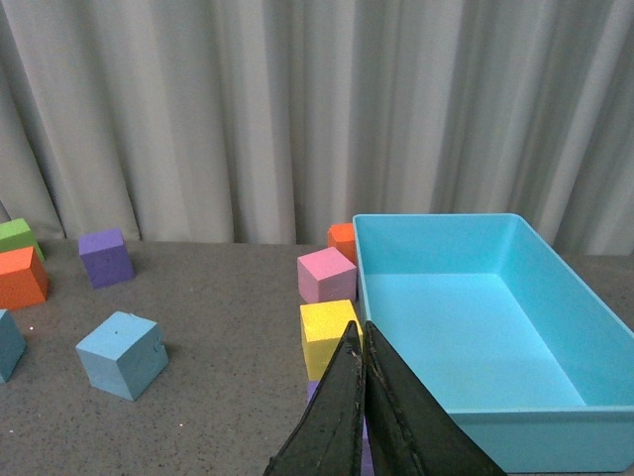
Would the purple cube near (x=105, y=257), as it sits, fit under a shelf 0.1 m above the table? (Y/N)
Y

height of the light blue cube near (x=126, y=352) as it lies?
I'd say 0.064 m.

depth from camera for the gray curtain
About 0.598 m.

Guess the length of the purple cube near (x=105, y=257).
around 0.082 m

